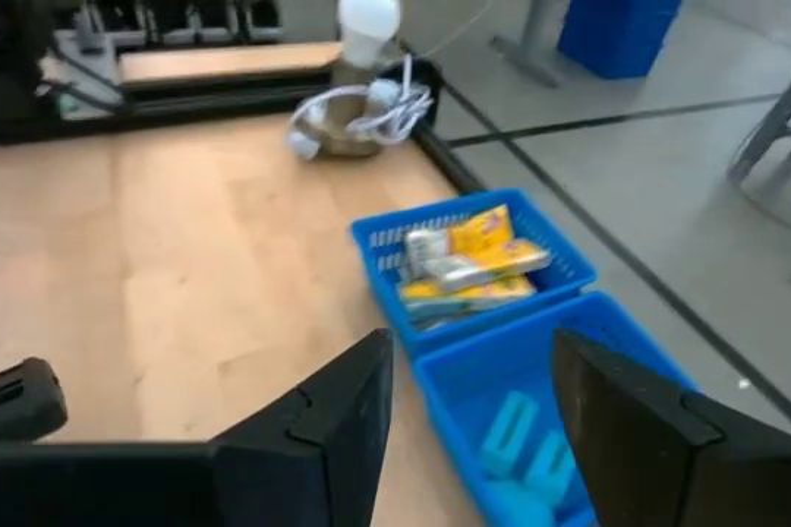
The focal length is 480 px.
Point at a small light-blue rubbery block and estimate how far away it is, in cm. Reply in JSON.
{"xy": [506, 438], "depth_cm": 29.0}
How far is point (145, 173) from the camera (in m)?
0.43
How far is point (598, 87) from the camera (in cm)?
286.3
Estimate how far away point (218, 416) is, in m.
0.29
